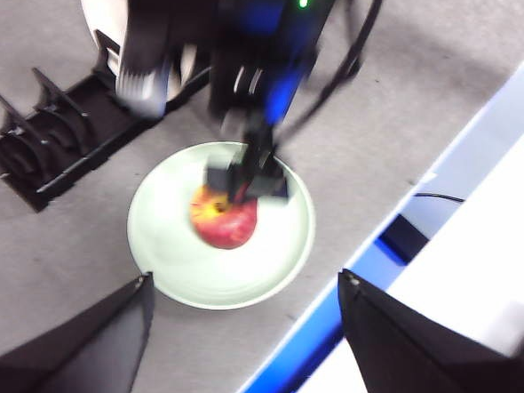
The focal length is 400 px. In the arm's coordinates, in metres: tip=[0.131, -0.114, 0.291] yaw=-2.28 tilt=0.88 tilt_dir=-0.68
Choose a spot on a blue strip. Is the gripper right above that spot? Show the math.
Blue strip: pixel (311, 330)
Spot straight below the gripper: (258, 382)
Gap right in the image ≈ 0.055 m
Gap up in the image ≈ 0.048 m
Image right, in the arm's axes = (cos(yaw), sin(yaw)) = (cos(-2.28), sin(-2.28)) = (-0.651, -0.759)
Image up, in the arm's axes = (-sin(yaw), cos(yaw)) = (0.759, -0.651)
Move = gap right × image right + gap up × image up = 0.055 × (-0.651, -0.759) + 0.048 × (0.759, -0.651) = (0.001, -0.073) m
Goal = tip + move = (0.131, -0.114) + (0.001, -0.073) = (0.132, -0.187) m
Length of the move = √(0.001² + (-0.073)²) = 0.073 m
Lined up (within 0.02 m)? 0.073 ≥ 0.02, so no
